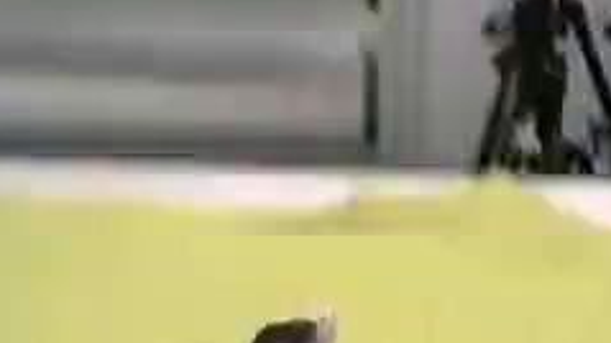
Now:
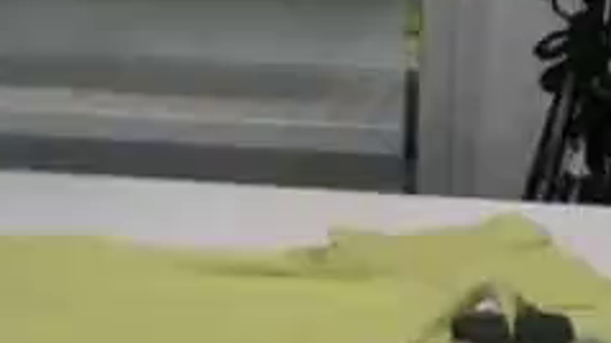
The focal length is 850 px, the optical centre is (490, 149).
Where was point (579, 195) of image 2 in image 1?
[528, 168]
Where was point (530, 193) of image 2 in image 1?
[482, 166]
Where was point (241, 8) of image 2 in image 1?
out of view
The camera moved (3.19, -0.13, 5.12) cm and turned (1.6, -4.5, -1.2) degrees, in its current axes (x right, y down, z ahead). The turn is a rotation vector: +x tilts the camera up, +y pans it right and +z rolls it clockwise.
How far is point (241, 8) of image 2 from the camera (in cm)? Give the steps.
In image 1: out of view, so can't triangulate
Depth by eye ≈ 151.6 cm
